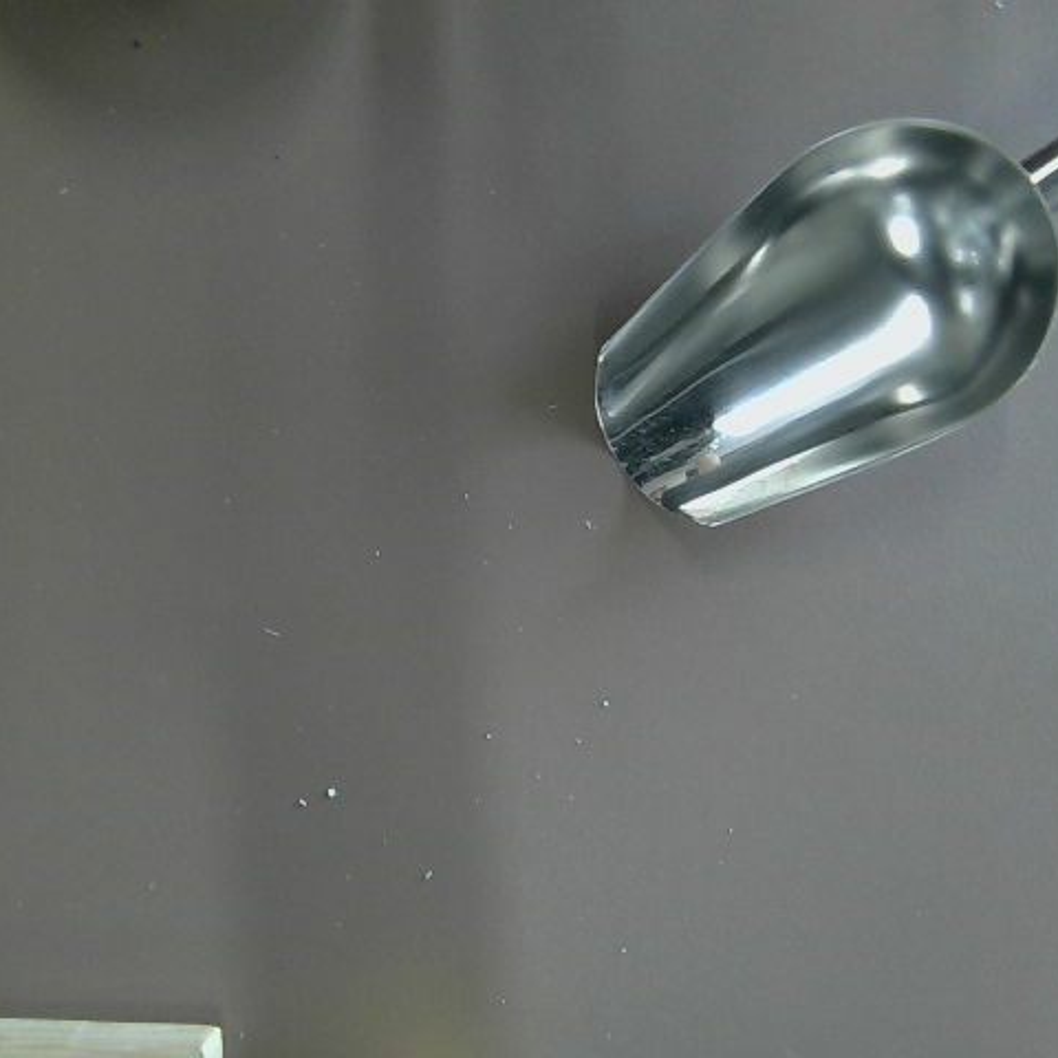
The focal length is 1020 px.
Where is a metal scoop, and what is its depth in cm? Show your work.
Position in the image: (871, 298)
Opposite edges: (827, 139), (1026, 366)
Span in pixels = sqrt((1026 - 827)^2 + (366 - 139)^2) = 302 px
Physical span ≈ 9.2 cm
Distance = focal length * physical span / span in pixels = 1020 * 9.2 / 302 = 31.1 cm
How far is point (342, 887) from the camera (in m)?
0.36
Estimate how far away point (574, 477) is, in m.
0.36
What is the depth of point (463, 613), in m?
0.36
